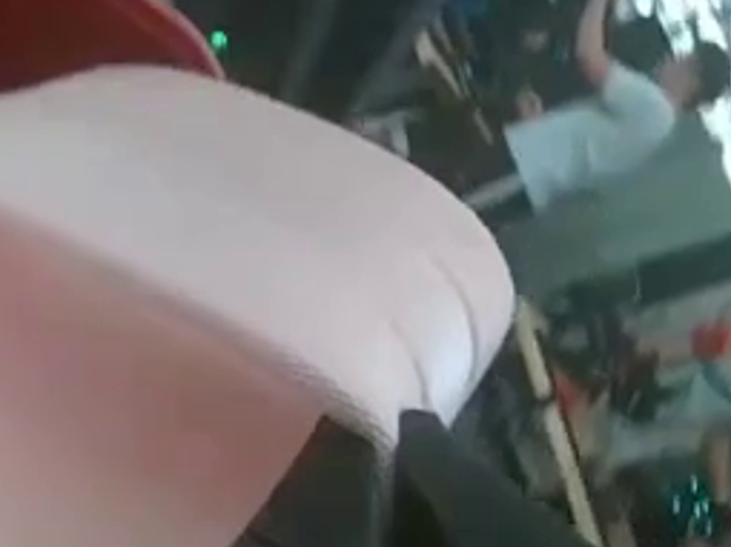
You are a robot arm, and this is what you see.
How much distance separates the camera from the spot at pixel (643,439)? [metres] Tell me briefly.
Approximately 3.59 meters.
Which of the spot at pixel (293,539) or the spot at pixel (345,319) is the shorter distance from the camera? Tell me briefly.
It's the spot at pixel (293,539).
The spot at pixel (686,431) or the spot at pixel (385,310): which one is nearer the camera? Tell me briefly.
the spot at pixel (385,310)
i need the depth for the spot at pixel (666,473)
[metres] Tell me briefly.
3.52 meters, roughly.
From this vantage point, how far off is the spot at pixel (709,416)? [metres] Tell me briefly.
Close to 3.56 meters.
